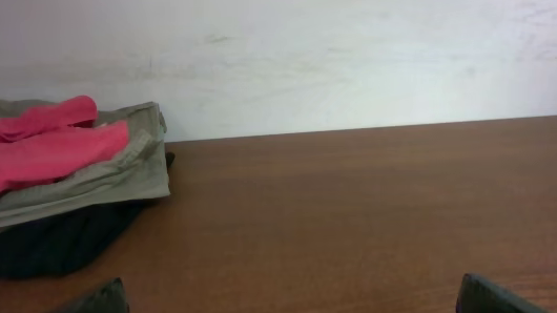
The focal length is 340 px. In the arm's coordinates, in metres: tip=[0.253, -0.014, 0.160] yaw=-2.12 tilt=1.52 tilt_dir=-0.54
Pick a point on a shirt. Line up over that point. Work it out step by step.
Shirt: at (31, 150)
Going straight down, the gripper lands: below the image
Gap right in the image ≈ -0.307 m
Gap up in the image ≈ 0.283 m
Image right, in the arm's axes = (cos(yaw), sin(yaw)) = (cos(-2.12), sin(-2.12)) = (-0.522, -0.853)
Image up, in the arm's axes = (-sin(yaw), cos(yaw)) = (0.853, -0.522)
Move = gap right × image right + gap up × image up = -0.307 × (-0.522, -0.853) + 0.283 × (0.853, -0.522) = (0.402, 0.114) m
New position = tip + move = (0.253, -0.014) + (0.402, 0.114) = (0.655, 0.100) m
Distance to move = √(0.402² + 0.114²) = 0.418 m
Lined up before the move (within 0.02 m)? 0.418 ≥ 0.02, so no
